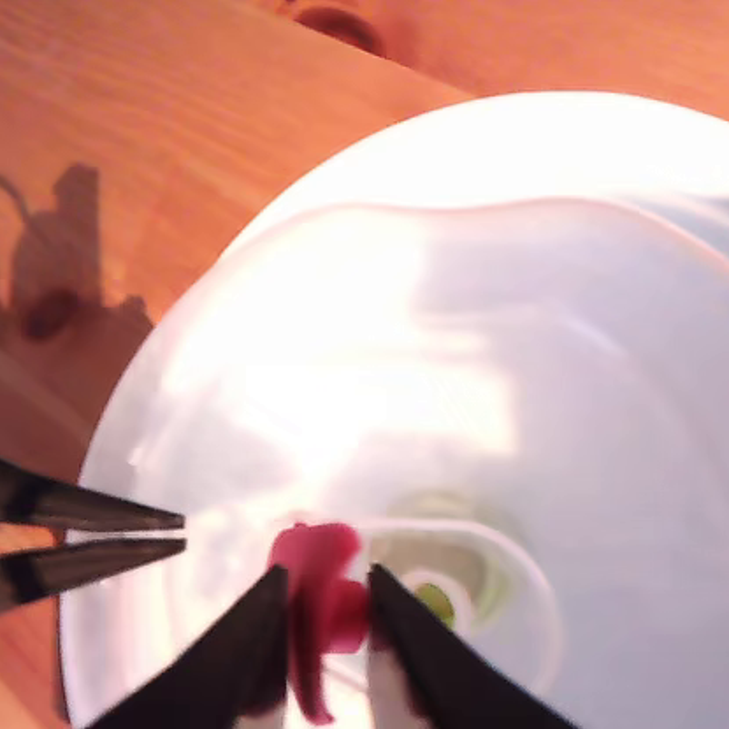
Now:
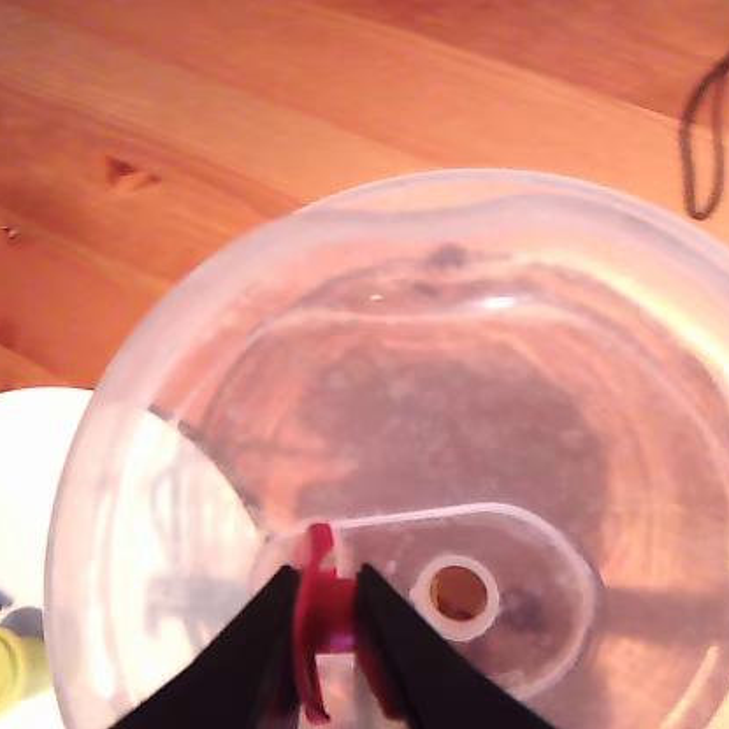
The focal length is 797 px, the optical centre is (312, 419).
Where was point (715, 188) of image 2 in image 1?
out of view
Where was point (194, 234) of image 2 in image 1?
out of view
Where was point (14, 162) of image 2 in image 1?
out of view
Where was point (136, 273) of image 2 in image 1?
out of view
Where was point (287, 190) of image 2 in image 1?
out of view
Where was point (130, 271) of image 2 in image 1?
out of view
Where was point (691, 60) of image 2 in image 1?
out of view
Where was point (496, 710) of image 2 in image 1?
on the gripper
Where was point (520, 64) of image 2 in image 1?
out of view
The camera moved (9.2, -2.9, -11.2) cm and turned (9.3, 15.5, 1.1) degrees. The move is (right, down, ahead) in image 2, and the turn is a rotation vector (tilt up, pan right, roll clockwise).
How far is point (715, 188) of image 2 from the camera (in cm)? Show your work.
Same point in image 1: out of view, so can't triangulate
Estimated depth ~ 27.8 cm
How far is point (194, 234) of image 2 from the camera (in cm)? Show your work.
Same point in image 1: out of view, so can't triangulate
Estimated depth ~ 33.0 cm
